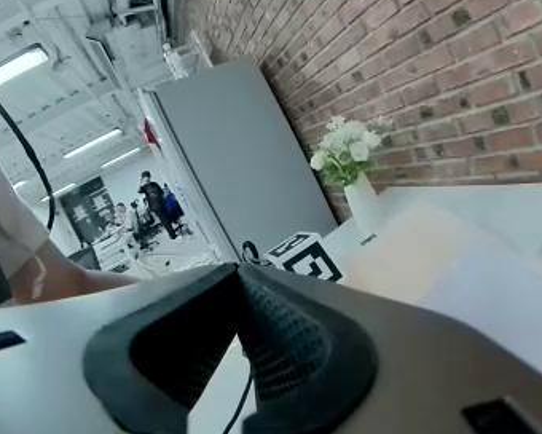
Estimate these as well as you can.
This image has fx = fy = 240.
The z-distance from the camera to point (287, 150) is 1044 mm.
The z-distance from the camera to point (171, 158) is 913 mm.
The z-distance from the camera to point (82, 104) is 2514 mm.
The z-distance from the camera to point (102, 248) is 2732 mm.
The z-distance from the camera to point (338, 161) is 501 mm.
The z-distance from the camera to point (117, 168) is 3145 mm.
